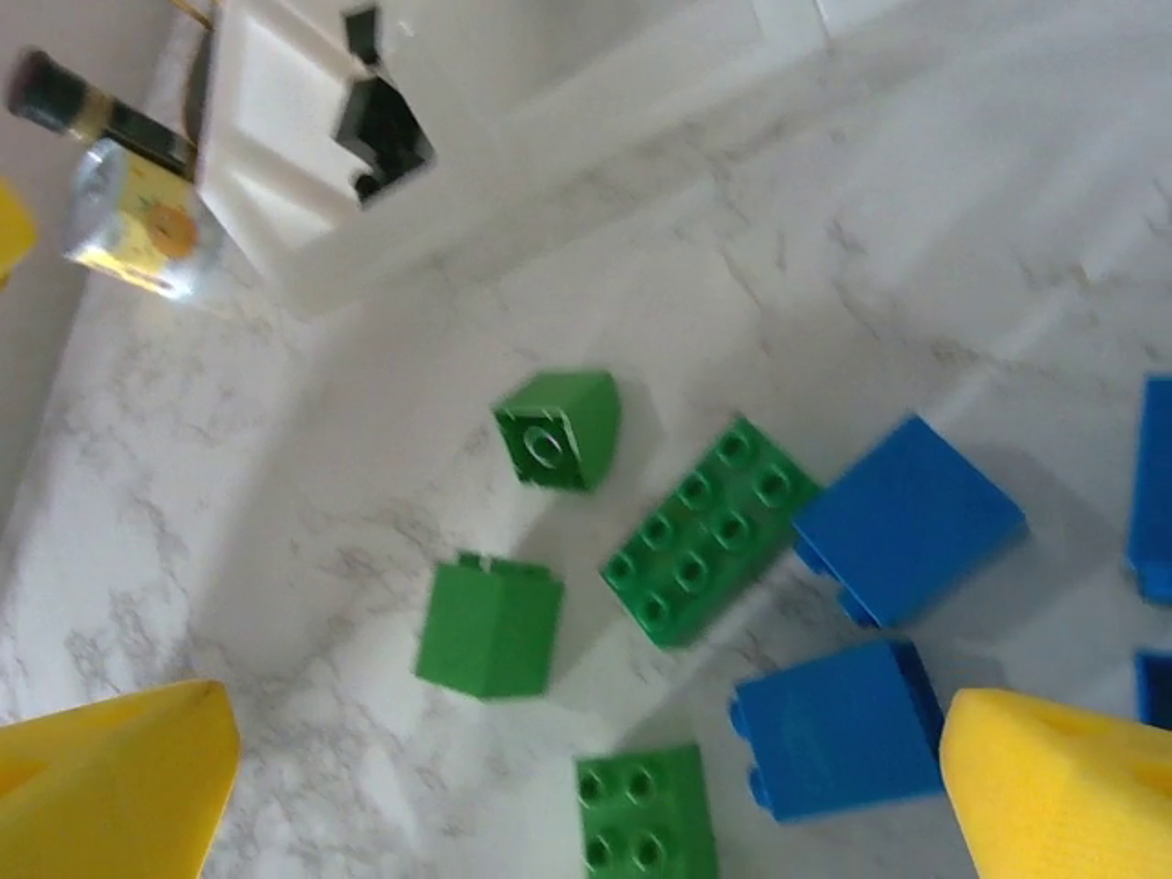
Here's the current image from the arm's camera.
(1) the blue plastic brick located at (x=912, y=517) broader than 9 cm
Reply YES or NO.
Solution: NO
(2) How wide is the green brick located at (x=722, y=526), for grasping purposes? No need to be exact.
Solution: 3 cm
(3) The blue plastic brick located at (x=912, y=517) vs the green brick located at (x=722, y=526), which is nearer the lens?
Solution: the blue plastic brick
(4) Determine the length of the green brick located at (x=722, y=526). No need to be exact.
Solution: 6 cm
